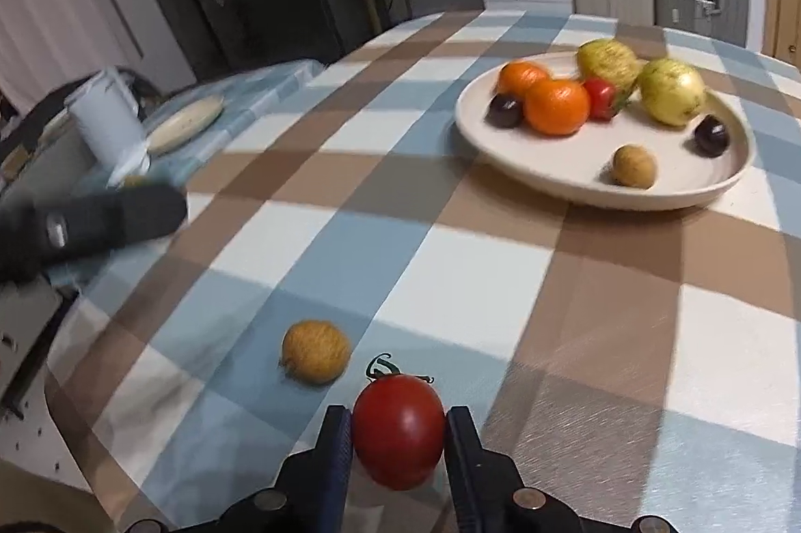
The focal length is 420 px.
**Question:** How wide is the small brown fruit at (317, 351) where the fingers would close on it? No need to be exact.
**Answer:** 0.03m

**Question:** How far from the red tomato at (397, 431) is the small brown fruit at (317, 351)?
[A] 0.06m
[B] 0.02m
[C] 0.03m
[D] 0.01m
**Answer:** [A] 0.06m

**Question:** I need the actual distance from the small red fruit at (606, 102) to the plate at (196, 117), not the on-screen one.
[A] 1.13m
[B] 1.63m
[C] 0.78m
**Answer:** [C] 0.78m

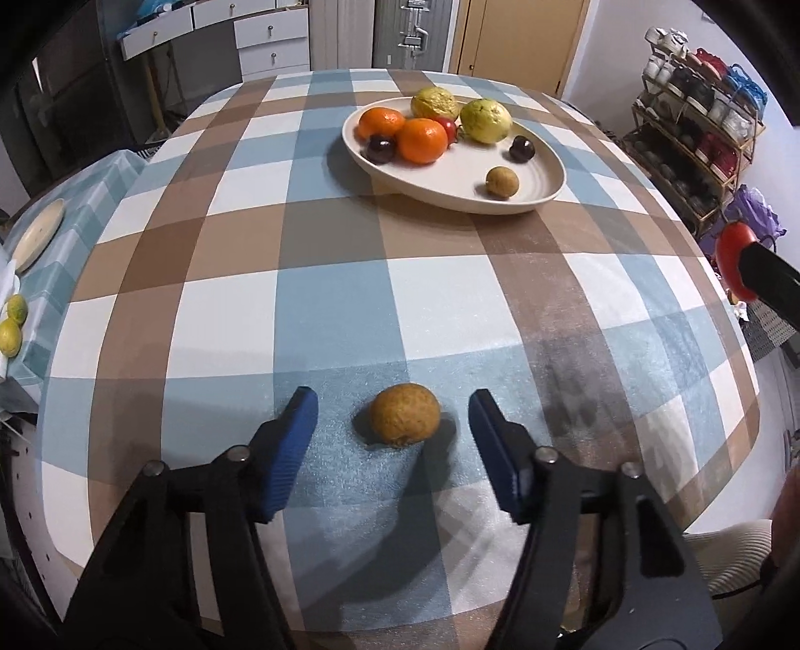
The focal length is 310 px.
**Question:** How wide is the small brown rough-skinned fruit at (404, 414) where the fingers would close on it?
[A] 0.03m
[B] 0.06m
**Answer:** [A] 0.03m

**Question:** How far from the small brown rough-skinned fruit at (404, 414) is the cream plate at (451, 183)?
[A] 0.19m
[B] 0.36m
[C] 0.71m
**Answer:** [A] 0.19m

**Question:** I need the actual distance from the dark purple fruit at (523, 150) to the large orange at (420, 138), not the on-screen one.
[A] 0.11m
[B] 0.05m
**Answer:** [A] 0.11m

